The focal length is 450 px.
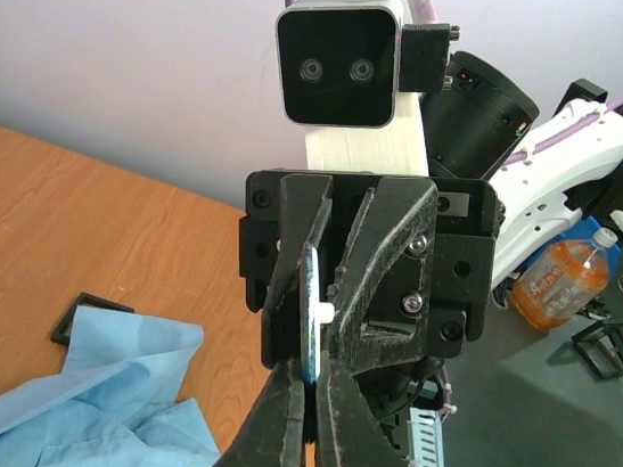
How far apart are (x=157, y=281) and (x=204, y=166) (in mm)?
265

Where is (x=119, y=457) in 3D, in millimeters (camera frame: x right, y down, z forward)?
(-159, 184, 363)

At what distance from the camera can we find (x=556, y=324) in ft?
2.649

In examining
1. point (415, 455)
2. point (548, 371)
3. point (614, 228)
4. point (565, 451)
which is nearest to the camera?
point (415, 455)

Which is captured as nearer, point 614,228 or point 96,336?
point 96,336

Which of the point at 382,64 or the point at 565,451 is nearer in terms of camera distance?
the point at 382,64

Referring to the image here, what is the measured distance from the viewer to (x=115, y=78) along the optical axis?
2.328 ft

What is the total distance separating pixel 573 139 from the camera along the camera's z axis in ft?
1.229

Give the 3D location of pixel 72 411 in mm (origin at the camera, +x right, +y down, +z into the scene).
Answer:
(-218, 163, 401)

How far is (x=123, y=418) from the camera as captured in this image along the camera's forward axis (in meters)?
0.428

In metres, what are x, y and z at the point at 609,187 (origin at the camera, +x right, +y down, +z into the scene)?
(0.281, -0.043, 0.421)

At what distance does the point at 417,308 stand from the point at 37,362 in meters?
0.471

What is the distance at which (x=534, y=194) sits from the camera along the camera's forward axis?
0.346m

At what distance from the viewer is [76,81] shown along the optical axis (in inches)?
28.30

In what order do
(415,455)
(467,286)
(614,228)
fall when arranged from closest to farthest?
1. (467,286)
2. (415,455)
3. (614,228)

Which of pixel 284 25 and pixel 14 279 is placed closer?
pixel 284 25

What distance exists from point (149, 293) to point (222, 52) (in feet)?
1.220

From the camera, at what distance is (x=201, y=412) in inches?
19.04

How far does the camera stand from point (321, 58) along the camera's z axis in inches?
6.28

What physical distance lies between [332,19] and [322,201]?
62 mm

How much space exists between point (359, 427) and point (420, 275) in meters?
0.097

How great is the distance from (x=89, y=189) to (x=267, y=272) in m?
0.604

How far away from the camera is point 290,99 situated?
0.171 meters
